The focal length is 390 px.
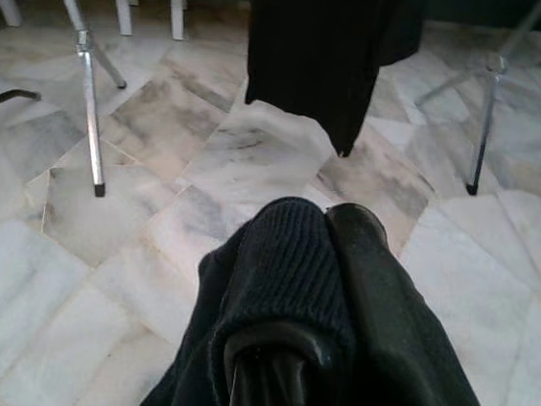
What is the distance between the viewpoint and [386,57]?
0.751 m

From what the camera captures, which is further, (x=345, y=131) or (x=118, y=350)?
(x=345, y=131)

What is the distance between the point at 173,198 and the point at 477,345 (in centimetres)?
78.6

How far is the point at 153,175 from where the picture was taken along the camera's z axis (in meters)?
1.033

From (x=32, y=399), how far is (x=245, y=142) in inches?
31.25

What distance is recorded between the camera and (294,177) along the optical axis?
110.8 cm

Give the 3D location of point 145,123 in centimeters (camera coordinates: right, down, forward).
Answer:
(-37.0, -23.5, 114.6)

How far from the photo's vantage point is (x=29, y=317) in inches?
30.71

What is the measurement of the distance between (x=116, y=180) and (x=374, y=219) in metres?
1.011

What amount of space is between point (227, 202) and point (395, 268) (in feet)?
3.131

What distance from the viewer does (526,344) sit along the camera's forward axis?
2.972 feet

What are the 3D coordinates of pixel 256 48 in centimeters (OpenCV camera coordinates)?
(-3.7, -39.8, 101.0)

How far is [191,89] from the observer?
1.278 meters

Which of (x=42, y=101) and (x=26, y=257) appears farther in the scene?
(x=42, y=101)

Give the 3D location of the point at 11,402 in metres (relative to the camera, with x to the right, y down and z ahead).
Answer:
(-0.467, 0.360, 0.695)

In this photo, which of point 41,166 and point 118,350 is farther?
point 41,166

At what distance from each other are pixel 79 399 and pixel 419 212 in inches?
36.21

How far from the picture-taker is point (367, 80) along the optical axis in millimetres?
852

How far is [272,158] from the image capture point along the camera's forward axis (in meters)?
1.138

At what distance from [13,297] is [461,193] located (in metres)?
1.180

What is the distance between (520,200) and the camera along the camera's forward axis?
119.7 centimetres
